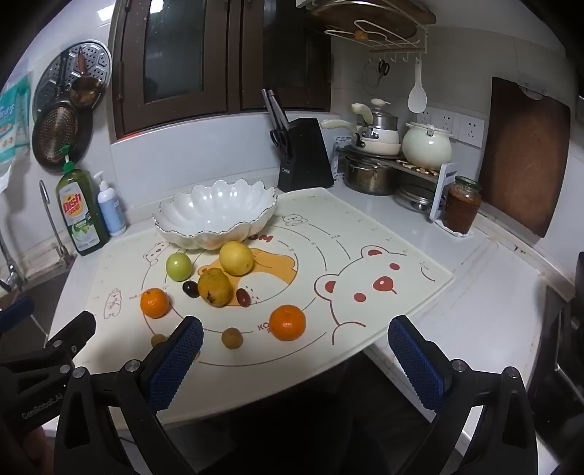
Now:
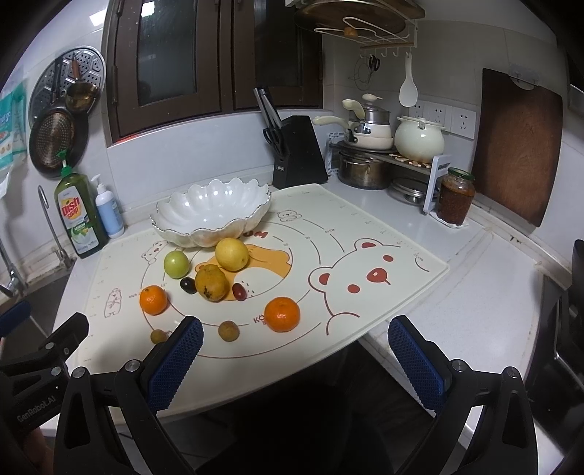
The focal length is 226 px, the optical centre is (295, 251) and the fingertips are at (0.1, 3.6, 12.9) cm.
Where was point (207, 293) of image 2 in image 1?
[210, 298]
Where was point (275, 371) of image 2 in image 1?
[278, 380]
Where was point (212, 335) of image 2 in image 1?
[215, 342]
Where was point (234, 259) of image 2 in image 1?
[239, 264]
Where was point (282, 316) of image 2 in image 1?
[288, 325]
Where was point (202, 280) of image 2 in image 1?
[206, 284]
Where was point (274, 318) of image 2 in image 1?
[280, 327]
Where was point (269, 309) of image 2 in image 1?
[274, 317]
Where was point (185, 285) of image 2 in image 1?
[188, 289]
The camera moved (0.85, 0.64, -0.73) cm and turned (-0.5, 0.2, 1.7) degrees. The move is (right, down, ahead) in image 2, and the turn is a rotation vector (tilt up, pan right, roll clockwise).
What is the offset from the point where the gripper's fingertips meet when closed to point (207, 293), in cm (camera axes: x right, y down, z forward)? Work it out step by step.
Same point in image 1: (210, 298)
Lens distortion: small
Corrected for the turn = (210, 298) rotated by (0.5, -0.2, -1.7) degrees = (211, 299)
Disparity in y = 299 − 293 = 6 px, too small to triangulate
Depth by eye ≈ 29.7 cm
Right of the camera ≈ -12.3 cm
Down from the camera ≈ 5.8 cm
From the fingertips = (right, down, depth) − fingertips = (-12.3, 5.8, 29.7) − (0.1, 3.6, 12.9) = (-12.4, 2.2, 16.8) cm
If I closed now, would that point be between the fingertips? no
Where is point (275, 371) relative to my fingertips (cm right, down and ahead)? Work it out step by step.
Same point in image 1: (278, 380)
Lens distortion: too large to triangulate
Depth by eye ≈ 23.2 cm
Right of the camera ≈ -2.3 cm
Down from the camera ≈ 13.7 cm
From the fingertips = (right, down, depth) − fingertips = (-2.3, 13.7, 23.2) − (0.1, 3.6, 12.9) = (-2.4, 10.1, 10.3) cm
If I closed now, would that point be between the fingertips? no
